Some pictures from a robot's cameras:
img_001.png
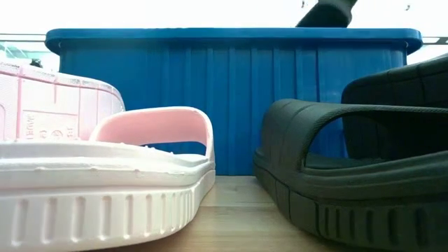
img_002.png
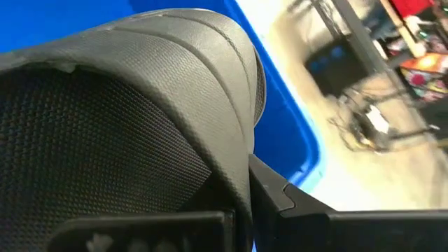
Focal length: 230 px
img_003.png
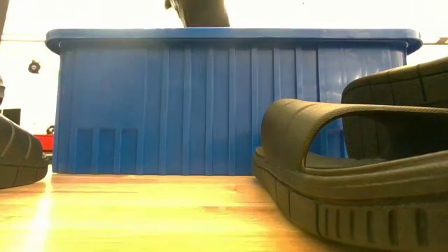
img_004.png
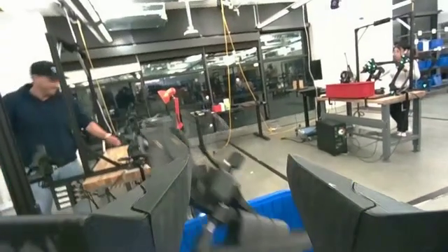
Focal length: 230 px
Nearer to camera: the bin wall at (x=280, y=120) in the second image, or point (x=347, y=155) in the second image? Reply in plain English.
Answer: Comparing how far the bin wall at (x=280, y=120) in the second image and point (x=347, y=155) in the second image are from the camera, the nearer is the bin wall at (x=280, y=120) in the second image.
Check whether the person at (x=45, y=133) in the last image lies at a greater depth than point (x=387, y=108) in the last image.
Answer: Nope
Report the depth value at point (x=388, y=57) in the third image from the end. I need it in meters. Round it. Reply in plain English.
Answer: Point (x=388, y=57) in the third image from the end is at a depth of 2.4 meters.
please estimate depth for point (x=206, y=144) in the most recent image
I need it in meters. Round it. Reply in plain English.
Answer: The camera sees point (x=206, y=144) in the most recent image at a depth of 5.3 meters.
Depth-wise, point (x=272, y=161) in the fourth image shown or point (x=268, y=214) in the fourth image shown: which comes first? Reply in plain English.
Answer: Checking point (x=272, y=161) in the fourth image shown against point (x=268, y=214) in the fourth image shown, the one with less depth is point (x=268, y=214) in the fourth image shown.
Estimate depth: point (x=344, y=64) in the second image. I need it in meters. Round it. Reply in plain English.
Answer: The image puts point (x=344, y=64) in the second image at a depth of 2.3 meters.
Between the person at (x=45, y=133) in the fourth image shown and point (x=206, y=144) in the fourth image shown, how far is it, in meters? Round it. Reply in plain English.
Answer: As the crow flies, point (x=206, y=144) in the fourth image shown to the person at (x=45, y=133) in the fourth image shown is 3.7 meters.
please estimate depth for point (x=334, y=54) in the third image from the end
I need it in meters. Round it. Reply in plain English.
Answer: From where the picture was taken, point (x=334, y=54) in the third image from the end is about 2.4 meters away.
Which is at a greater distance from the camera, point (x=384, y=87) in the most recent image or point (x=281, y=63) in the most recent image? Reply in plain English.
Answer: In terms of distance to the camera, between point (x=384, y=87) in the most recent image and point (x=281, y=63) in the most recent image the larger belongs to point (x=281, y=63) in the most recent image.
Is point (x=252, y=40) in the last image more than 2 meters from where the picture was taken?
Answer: Yep
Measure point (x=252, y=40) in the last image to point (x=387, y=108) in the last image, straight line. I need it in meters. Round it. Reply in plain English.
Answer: Between point (x=252, y=40) in the last image and point (x=387, y=108) in the last image, the distance is 3.3 meters.
